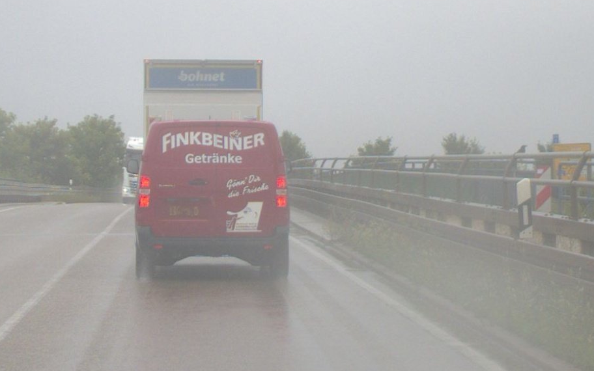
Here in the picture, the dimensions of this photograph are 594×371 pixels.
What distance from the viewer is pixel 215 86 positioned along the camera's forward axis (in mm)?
46900

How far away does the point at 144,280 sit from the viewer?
25.8 meters

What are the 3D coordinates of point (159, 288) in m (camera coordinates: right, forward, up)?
(-1.54, 25.07, -1.14)

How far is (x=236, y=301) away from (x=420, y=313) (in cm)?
247

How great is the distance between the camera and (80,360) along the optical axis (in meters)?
16.1

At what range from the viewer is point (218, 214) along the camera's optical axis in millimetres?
25805

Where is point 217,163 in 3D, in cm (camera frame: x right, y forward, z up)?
(-92, 2557, 26)

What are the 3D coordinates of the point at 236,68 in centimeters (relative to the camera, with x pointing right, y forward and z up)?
(-128, 4694, 244)

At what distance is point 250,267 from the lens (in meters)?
25.8

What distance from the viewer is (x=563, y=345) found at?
16.2 meters

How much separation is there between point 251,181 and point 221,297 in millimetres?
1383

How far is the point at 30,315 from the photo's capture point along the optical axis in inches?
791

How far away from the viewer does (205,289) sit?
2554 centimetres

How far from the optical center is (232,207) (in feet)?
84.2
